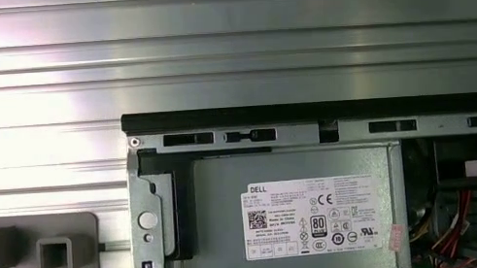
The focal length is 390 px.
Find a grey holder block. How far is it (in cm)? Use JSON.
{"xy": [70, 251], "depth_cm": 32.5}
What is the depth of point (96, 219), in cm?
37.0
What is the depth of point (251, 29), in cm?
38.4
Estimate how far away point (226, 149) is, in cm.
20.9
